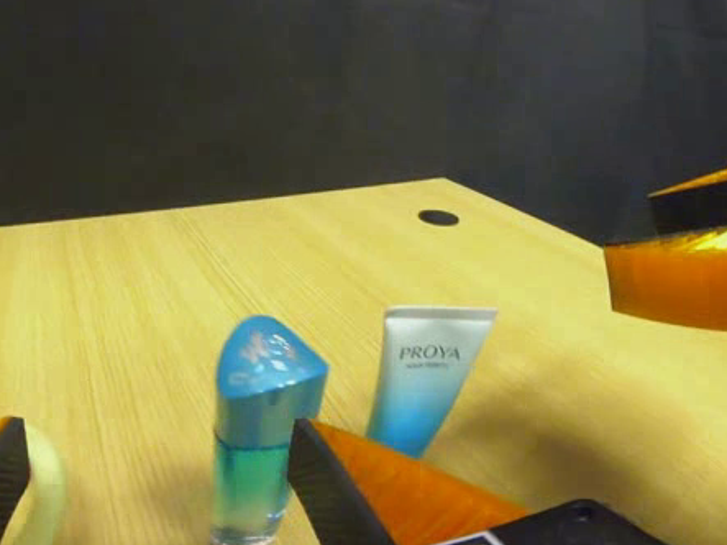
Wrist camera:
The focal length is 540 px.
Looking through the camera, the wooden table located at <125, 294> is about 44.7 cm away.
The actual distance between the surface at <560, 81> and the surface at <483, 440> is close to 85.4 cm.
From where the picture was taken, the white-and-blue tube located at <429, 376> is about 24.8 cm away.
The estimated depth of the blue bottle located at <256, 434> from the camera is 17.3 cm.
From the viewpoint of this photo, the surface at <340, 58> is 63.8 cm away.
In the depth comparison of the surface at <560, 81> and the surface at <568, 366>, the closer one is the surface at <568, 366>.
